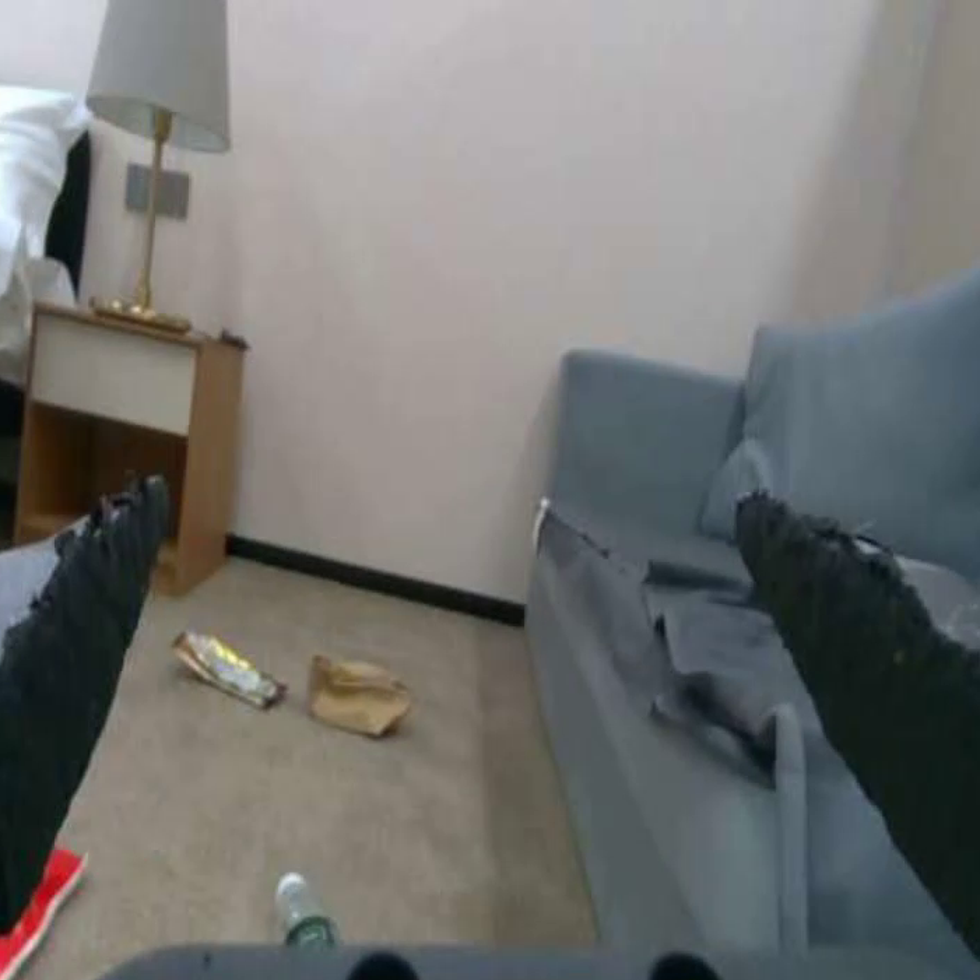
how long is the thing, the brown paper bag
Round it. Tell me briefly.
Roughly 18 cm at its longest.
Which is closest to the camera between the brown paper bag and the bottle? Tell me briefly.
the bottle
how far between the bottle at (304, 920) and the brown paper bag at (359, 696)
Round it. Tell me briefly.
Somewhere around 53 cm.
